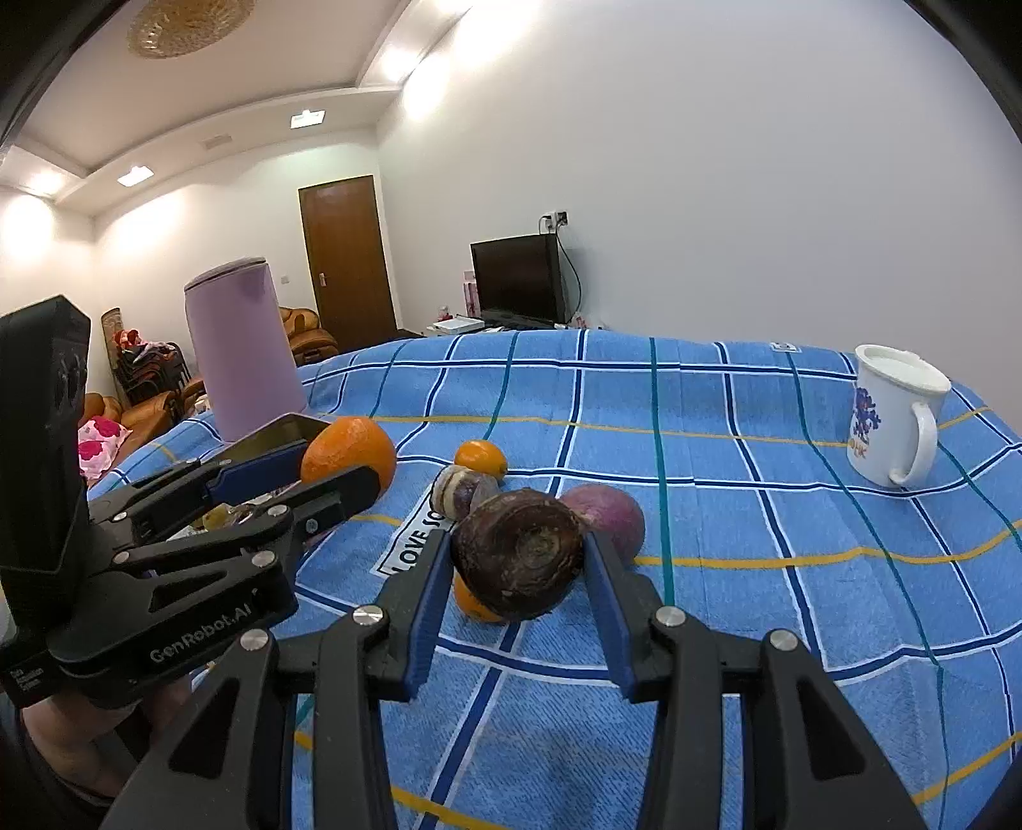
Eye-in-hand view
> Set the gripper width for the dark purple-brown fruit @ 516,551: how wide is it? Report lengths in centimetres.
3.9 centimetres
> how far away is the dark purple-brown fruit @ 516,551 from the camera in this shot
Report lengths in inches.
4.3 inches
